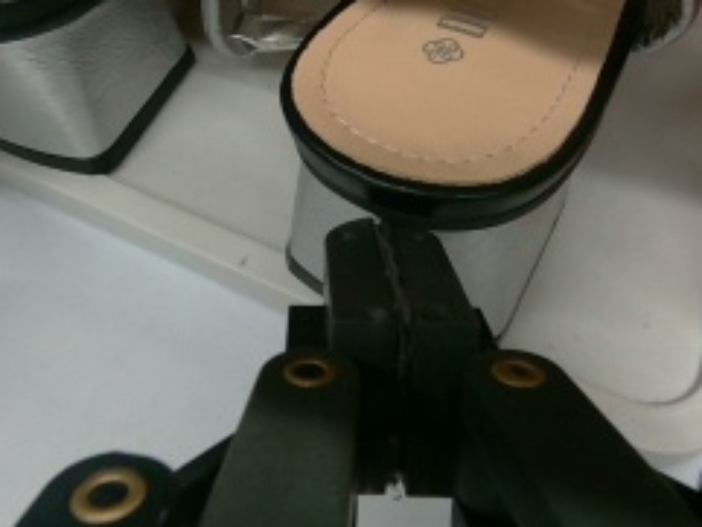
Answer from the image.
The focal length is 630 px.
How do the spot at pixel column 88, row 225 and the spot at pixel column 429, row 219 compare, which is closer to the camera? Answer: The spot at pixel column 429, row 219
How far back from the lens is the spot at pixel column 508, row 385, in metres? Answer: 0.068 metres
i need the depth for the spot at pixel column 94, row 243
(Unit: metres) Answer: 0.164 metres
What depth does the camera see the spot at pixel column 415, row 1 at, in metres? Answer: 0.114 metres
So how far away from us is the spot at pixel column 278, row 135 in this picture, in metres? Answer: 0.168 metres
